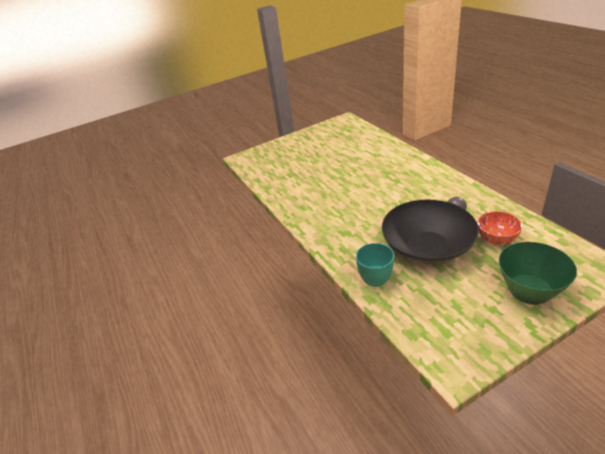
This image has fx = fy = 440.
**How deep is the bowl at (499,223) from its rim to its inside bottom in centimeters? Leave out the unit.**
5

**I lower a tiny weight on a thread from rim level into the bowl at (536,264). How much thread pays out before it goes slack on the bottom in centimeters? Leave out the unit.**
8

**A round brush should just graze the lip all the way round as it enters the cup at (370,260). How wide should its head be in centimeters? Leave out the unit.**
9

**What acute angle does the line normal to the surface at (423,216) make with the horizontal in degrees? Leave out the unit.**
52

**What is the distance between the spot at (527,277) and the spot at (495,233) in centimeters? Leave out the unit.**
17

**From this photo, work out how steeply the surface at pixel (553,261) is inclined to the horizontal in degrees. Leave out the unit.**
68

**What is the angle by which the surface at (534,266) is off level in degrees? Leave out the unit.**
65

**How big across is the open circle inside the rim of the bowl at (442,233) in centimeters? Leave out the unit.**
24

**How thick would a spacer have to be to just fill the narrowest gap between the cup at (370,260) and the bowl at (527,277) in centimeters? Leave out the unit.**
23

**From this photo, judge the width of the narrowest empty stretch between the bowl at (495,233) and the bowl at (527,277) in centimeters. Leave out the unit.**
7

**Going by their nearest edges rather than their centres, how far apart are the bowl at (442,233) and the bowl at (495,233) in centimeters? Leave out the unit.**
1

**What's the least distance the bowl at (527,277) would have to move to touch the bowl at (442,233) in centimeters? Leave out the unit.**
7

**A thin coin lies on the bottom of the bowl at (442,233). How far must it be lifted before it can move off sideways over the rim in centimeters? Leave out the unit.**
6

